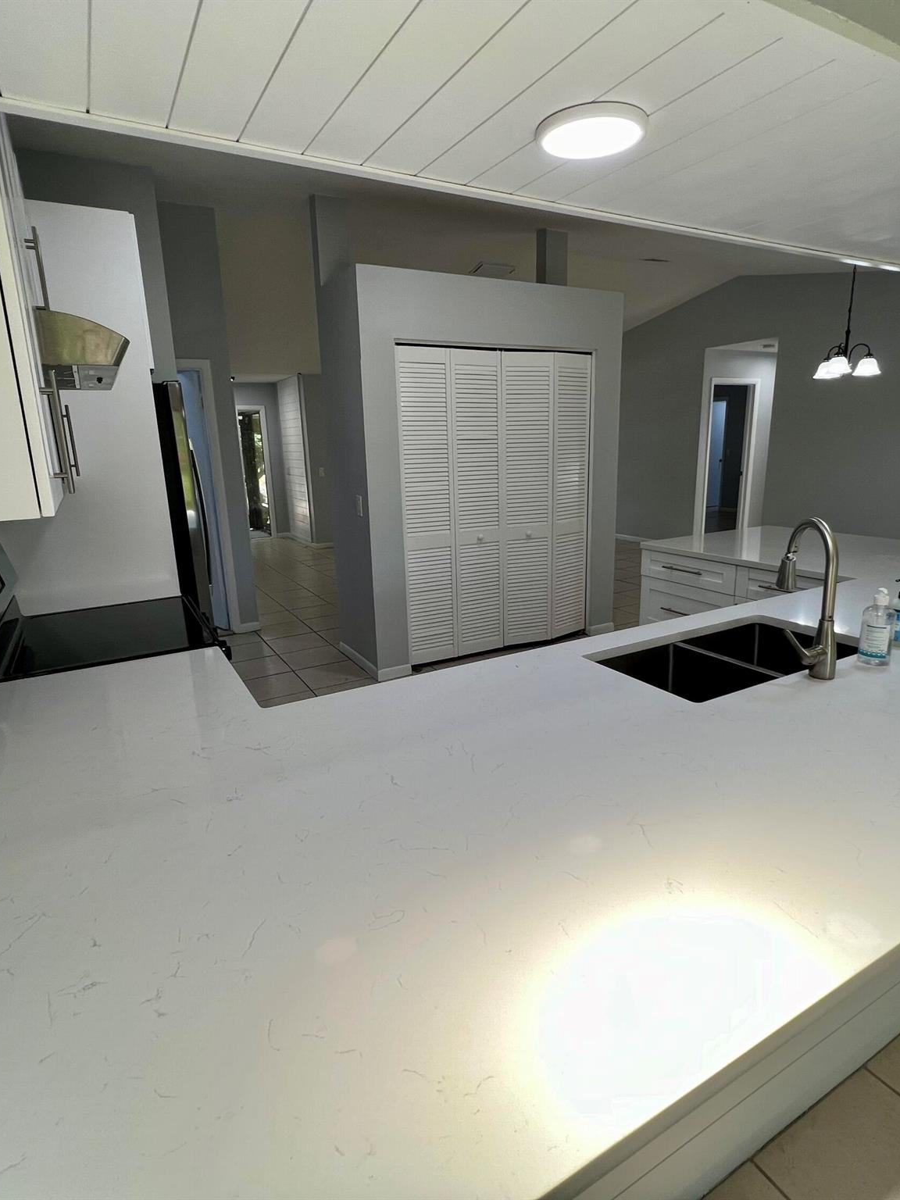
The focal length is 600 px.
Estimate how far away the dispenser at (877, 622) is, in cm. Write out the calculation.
Endpoints: (881, 588), (872, 666)
Actual size: about 20.2 cm
Apparent size = sqrt((881 - 872)^2 + (666 - 588)^2) = 79 px
Depth = focal length * actual size / apparent size = 600 * 20.2 / 79 = 153.4 cm
